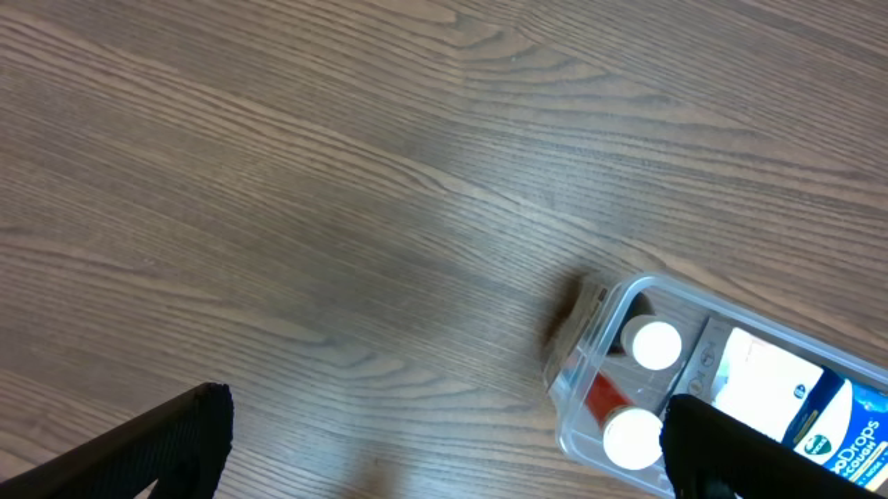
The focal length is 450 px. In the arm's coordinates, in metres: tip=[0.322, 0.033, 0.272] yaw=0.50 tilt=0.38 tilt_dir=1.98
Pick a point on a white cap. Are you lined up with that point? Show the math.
White cap: pixel (633, 427)
Where the gripper would land: (432, 267)
Gap right in the picture ≈ 0.109 m
Gap up in the picture ≈ -0.071 m
Picture right, in the arm's axes = (cos(yaw), sin(yaw)) = (cos(0.50), sin(0.50)) = (0.878, 0.479)
Picture up, in the arm's axes = (-sin(yaw), cos(yaw)) = (-0.479, 0.878)
Move = gap right × picture right + gap up × picture up = 0.109 × (0.878, 0.479) + (-0.071) × (-0.479, 0.878) = (0.130, -0.010) m
Goal = tip + move = (0.322, 0.033) + (0.130, -0.010) = (0.452, 0.023) m
Distance to move = √(0.130² + (-0.010)²) = 0.130 m
Lined up (within 0.02 m)? 0.130 ≥ 0.02, so no
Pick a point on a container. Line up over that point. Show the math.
Container: pixel (688, 307)
Where the gripper would land: (432, 267)
Gap right in the picture ≈ 0.219 m
Gap up in the picture ≈ -0.032 m
Picture right, in the arm's axes = (cos(yaw), sin(yaw)) = (cos(0.50), sin(0.50)) = (0.878, 0.479)
Picture up, in the arm's axes = (-sin(yaw), cos(yaw)) = (-0.479, 0.878)
Move = gap right × picture right + gap up × picture up = 0.219 × (0.878, 0.479) + (-0.032) × (-0.479, 0.878) = (0.208, 0.077) m
Goal = tip + move = (0.322, 0.033) + (0.208, 0.077) = (0.530, 0.110) m
Distance to move = √(0.208² + 0.077²) = 0.222 m
Lined up before moving (within 0.02 m)? 0.222 ≥ 0.02, so no
